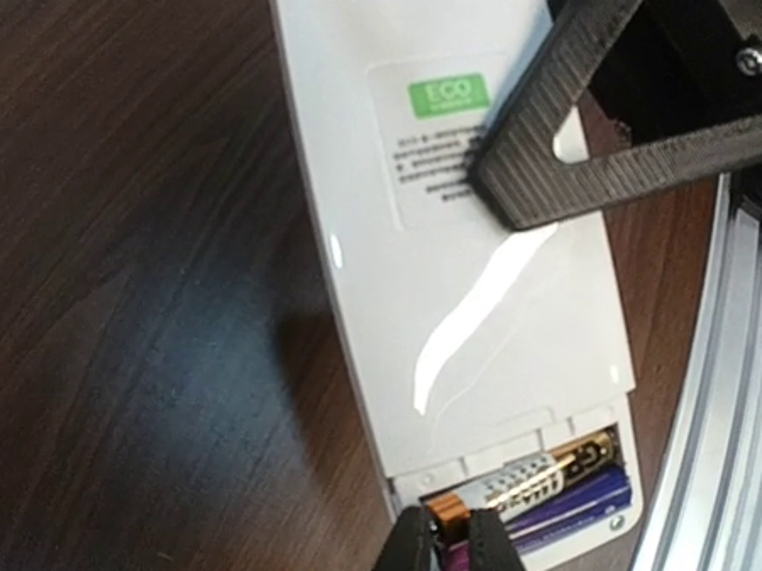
The small green sticker is at a depth of four inches.
On the wrist cam picture, the small green sticker is away from where the fingers aim, vertically, by three inches up.
